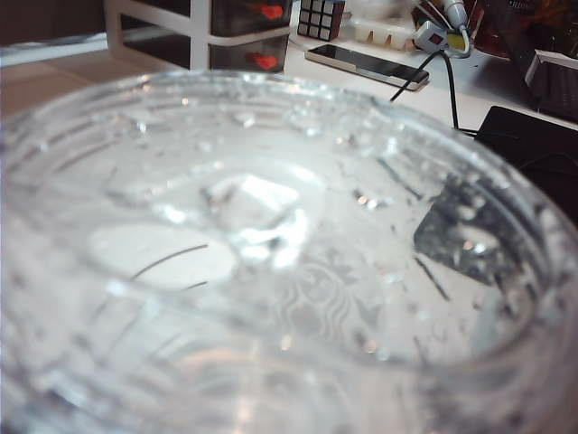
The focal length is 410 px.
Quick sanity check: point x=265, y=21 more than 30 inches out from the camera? No.
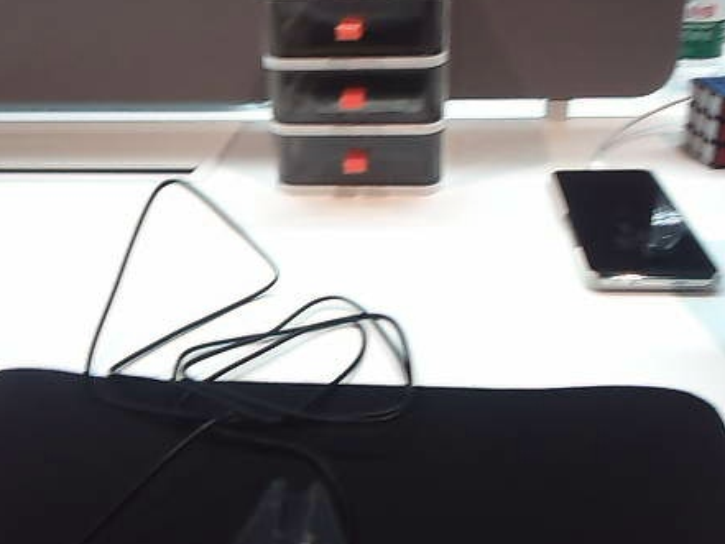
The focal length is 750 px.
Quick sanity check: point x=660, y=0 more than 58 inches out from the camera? No.
